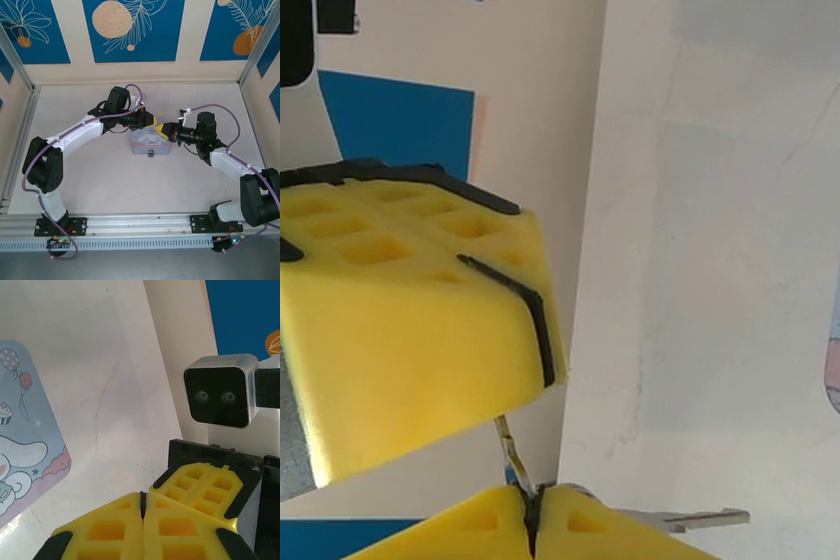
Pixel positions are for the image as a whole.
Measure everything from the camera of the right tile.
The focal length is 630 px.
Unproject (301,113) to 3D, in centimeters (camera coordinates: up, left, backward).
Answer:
(3.8, 5.8, -14.0)

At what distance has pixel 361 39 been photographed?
2.383ft

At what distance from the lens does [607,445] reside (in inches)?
23.86

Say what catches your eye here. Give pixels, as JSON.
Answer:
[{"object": "key", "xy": [695, 520]}]

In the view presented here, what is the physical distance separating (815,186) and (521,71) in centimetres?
50.9

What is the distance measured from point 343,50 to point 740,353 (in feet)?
1.89

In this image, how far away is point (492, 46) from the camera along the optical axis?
2.518 feet

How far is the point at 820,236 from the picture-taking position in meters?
0.34

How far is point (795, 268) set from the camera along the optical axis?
0.36 metres

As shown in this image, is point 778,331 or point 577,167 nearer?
point 778,331

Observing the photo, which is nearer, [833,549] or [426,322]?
[426,322]

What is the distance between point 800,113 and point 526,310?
0.33 meters

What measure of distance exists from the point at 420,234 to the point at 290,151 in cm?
5.8

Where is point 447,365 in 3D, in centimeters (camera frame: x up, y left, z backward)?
(-1.2, 1.5, -8.5)

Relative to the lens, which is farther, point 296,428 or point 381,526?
point 381,526

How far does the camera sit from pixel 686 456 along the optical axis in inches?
18.07

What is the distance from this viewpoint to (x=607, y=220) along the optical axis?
659 mm

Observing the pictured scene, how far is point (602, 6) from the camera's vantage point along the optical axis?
31.63 inches
